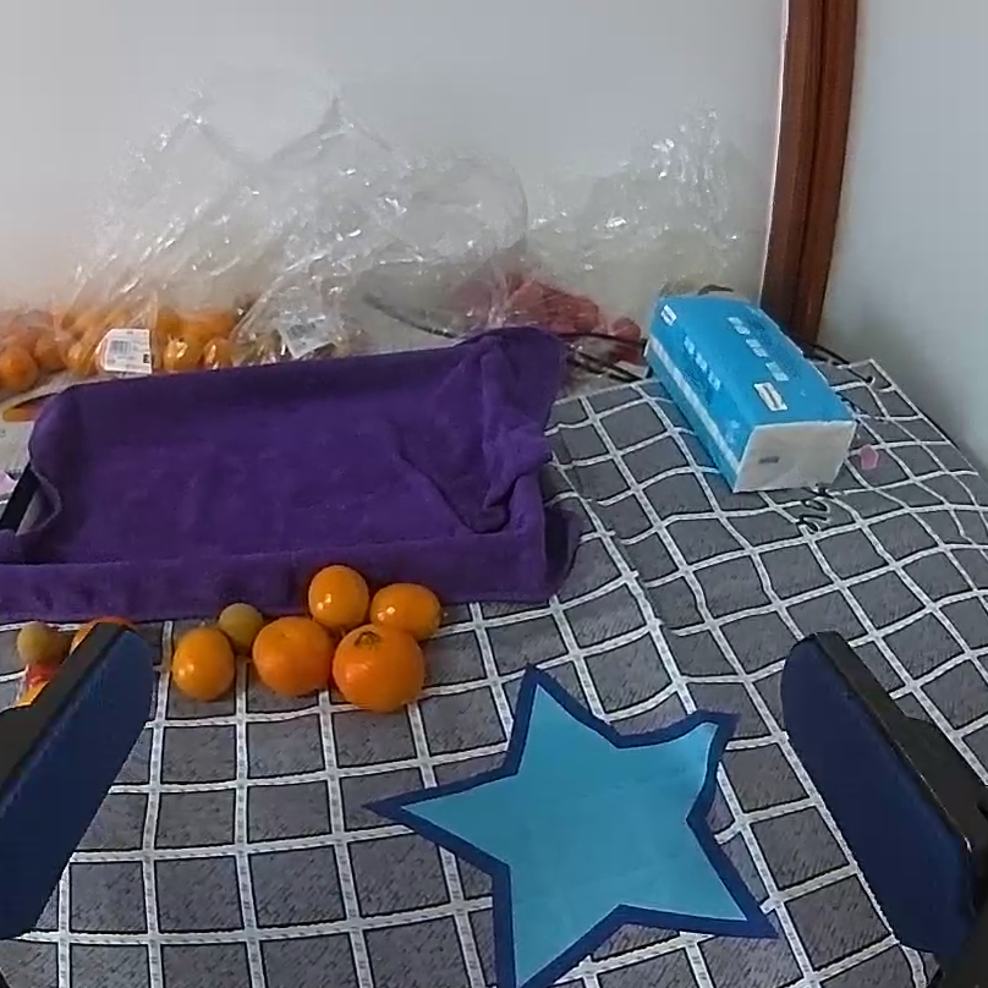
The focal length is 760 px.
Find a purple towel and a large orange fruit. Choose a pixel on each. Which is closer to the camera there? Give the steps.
Purple towel: at (190, 493), depth ≈ 47.0 cm
Large orange fruit: at (379, 664), depth ≈ 33.1 cm
Depths: 33.1 < 47.0
Answer: large orange fruit
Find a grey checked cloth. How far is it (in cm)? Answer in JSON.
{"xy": [257, 973], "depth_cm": 22.8}
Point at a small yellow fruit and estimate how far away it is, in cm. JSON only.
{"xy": [237, 620], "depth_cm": 36.5}
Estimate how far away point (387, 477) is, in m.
0.477
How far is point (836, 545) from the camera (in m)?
0.405
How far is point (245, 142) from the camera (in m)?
0.614
